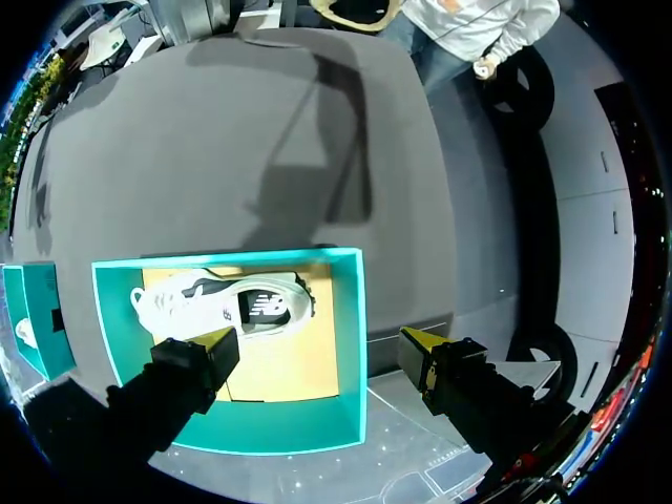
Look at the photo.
What's the distance from my viewpoint to the grey shoe at (226, 305)?
24.8 centimetres
For this image, determine the depth of the spot at pixel (455, 197).
134.6 centimetres
camera to the spot at pixel (257, 356) distance pls
34.7 centimetres
